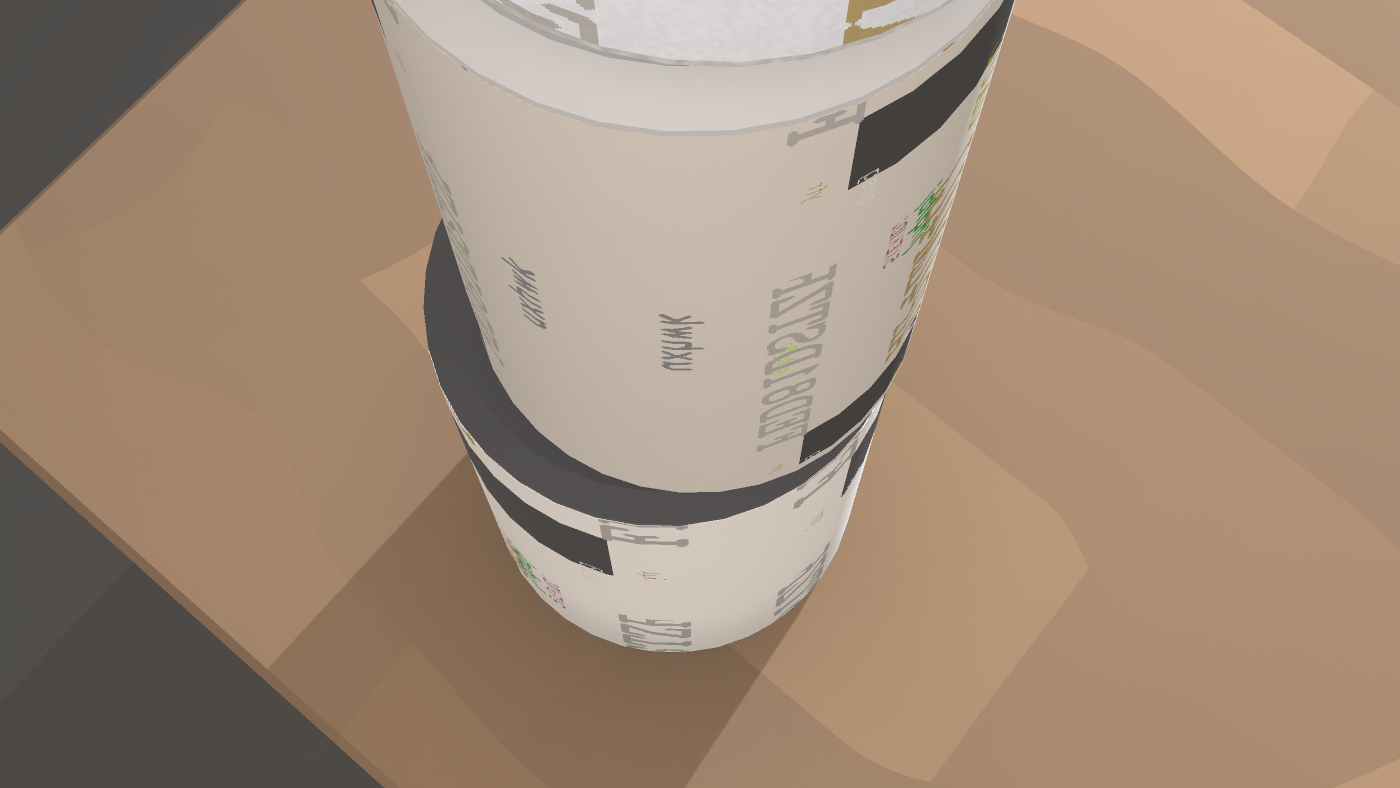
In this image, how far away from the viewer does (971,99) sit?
0.180 meters

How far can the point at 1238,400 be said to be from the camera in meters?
0.388

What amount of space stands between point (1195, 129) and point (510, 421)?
205 millimetres

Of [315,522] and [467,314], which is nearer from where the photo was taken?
[467,314]

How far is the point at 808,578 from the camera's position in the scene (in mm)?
353

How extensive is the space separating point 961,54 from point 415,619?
0.779ft

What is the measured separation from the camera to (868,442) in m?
0.301

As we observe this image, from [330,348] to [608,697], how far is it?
0.316 feet

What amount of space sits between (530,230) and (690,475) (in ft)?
0.249

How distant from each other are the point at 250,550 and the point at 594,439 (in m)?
0.153

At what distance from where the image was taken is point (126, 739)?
4.099ft

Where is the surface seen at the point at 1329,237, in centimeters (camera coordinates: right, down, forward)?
(13.8, -3.4, 40.0)

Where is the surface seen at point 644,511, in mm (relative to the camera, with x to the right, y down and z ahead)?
(-8, 17, 269)

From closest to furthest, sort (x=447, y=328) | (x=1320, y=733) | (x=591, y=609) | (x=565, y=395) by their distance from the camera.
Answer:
(x=565, y=395), (x=447, y=328), (x=591, y=609), (x=1320, y=733)

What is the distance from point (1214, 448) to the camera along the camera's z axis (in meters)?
0.385

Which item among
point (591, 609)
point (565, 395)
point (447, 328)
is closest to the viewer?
point (565, 395)

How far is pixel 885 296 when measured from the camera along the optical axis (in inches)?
8.45

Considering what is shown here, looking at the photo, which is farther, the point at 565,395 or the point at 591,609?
the point at 591,609

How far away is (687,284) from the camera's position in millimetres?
188

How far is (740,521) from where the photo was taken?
27.6 cm

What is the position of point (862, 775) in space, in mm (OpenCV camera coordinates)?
(32, 76, 363)

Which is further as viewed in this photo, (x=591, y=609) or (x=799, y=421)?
(x=591, y=609)

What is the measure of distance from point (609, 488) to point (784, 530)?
0.039 meters
